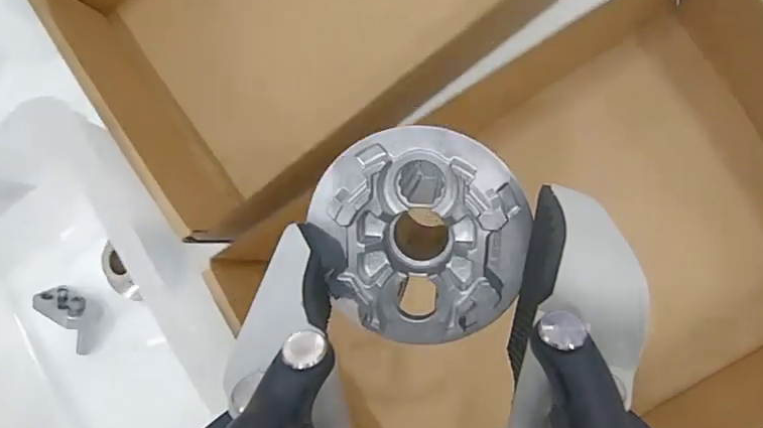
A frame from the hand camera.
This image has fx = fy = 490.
[INFO] the grey spoked hub @ (x=464, y=221) span across (centimeters): 5
